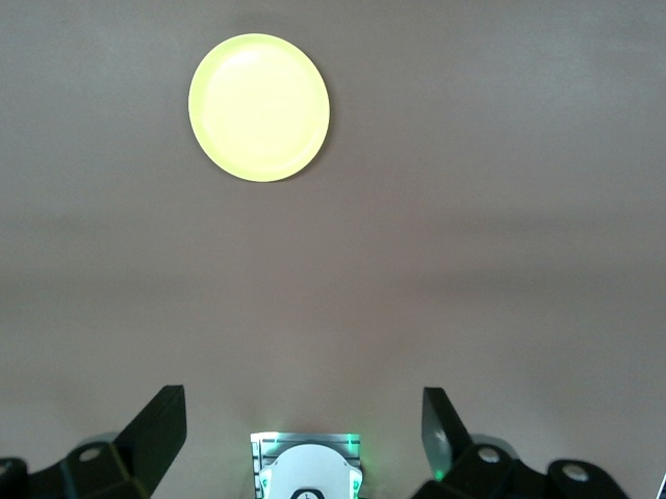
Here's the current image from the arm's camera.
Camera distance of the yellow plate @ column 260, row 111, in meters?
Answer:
0.542 m
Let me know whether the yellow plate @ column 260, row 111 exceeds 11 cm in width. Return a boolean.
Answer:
true
